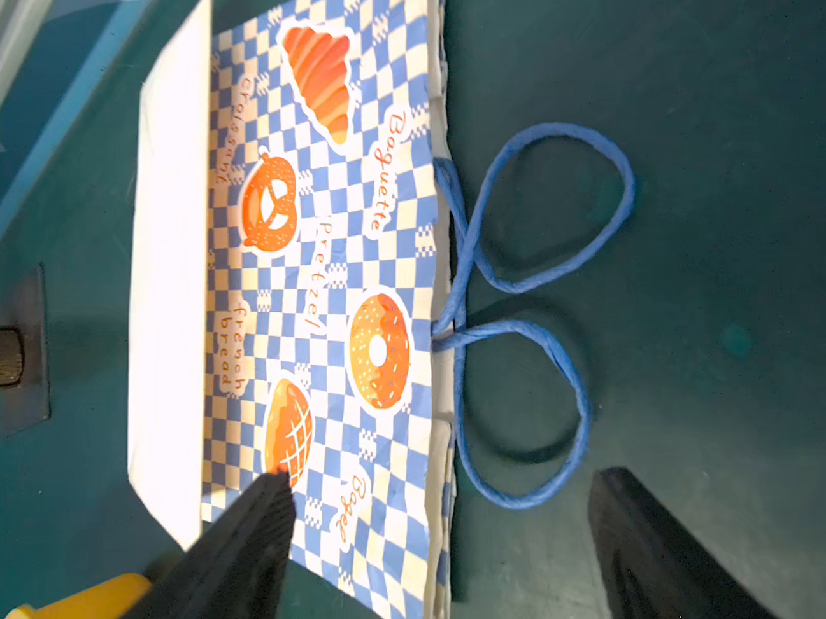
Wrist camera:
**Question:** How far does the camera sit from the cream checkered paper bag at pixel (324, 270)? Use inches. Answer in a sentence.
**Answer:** Its depth is about 8.5 inches.

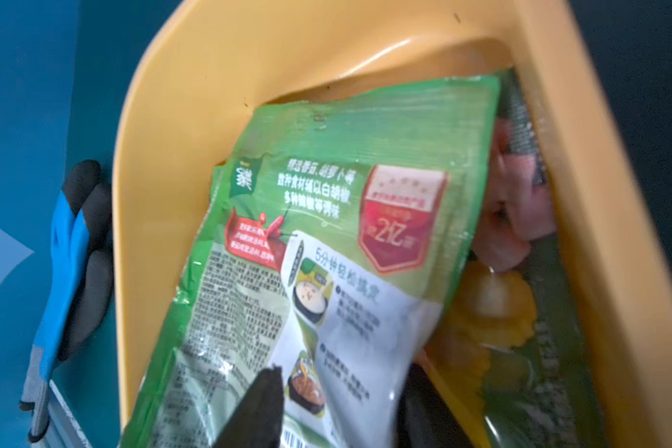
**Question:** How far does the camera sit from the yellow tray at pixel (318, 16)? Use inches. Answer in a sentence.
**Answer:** Its depth is about 5.1 inches.

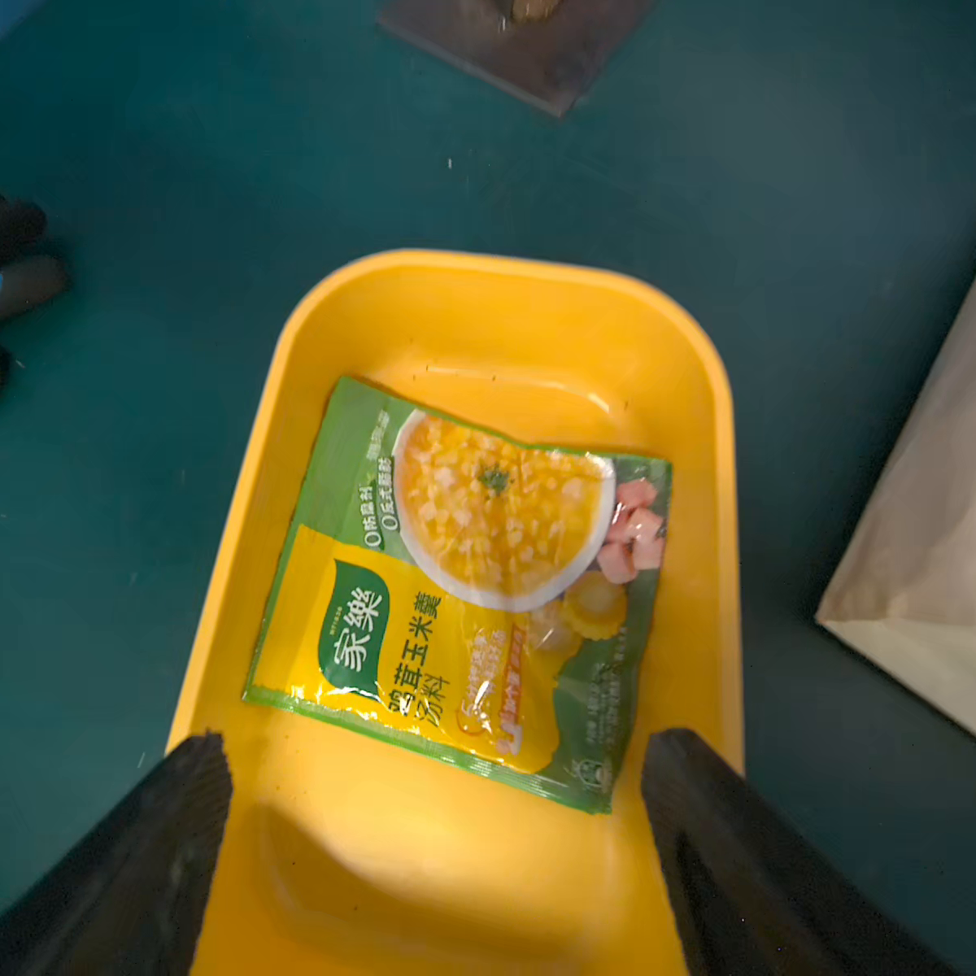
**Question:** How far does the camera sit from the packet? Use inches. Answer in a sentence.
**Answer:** Its depth is about 8.8 inches.

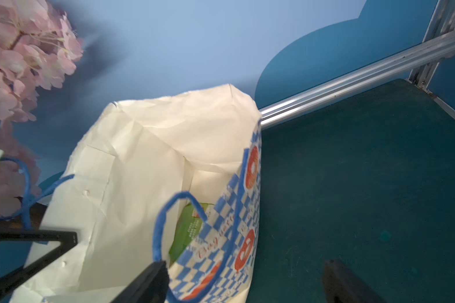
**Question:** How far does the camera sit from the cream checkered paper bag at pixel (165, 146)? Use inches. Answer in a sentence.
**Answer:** Its depth is about 13.5 inches.

